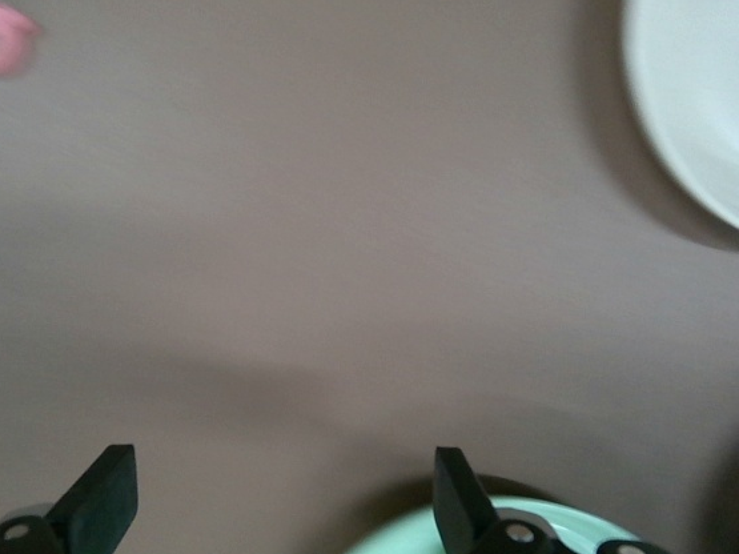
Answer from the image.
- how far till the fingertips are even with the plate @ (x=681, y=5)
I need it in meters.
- ~0.081 meters
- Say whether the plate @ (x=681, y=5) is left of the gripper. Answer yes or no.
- no
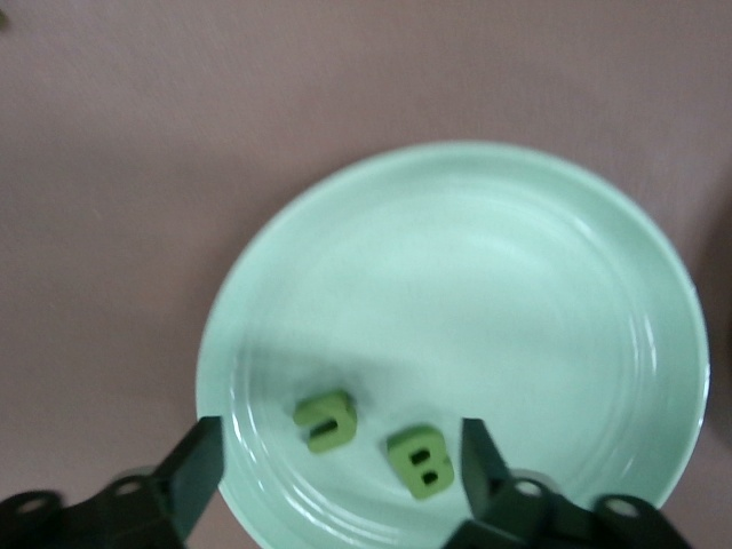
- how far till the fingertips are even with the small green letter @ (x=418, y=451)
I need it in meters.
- ~0.027 meters
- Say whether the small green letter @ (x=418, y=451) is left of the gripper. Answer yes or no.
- no
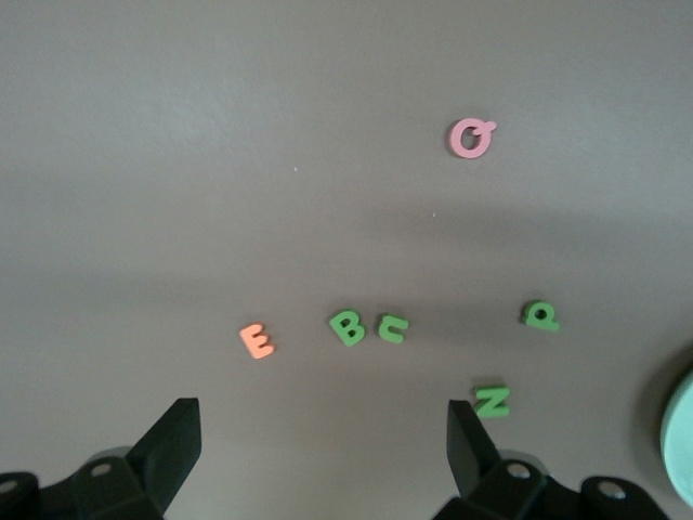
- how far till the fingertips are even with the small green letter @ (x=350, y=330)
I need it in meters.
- ~0.229 meters
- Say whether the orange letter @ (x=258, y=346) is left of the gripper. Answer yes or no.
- yes
